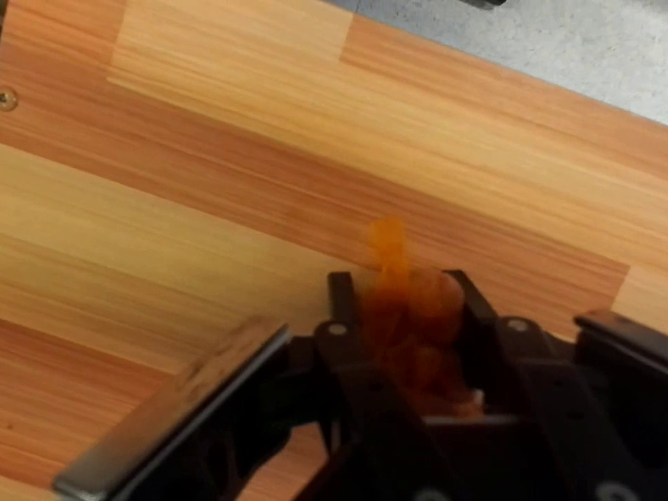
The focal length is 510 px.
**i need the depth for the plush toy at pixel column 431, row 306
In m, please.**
About 0.146 metres.

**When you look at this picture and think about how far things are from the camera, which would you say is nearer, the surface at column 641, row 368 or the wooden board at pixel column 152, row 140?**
The surface at column 641, row 368.

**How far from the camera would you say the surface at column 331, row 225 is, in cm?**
About 17.6 centimetres.

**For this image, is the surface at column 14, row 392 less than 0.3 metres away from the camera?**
Yep.

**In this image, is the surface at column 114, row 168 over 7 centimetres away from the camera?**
Yep.

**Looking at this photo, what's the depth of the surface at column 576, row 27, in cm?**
About 69.6 centimetres.

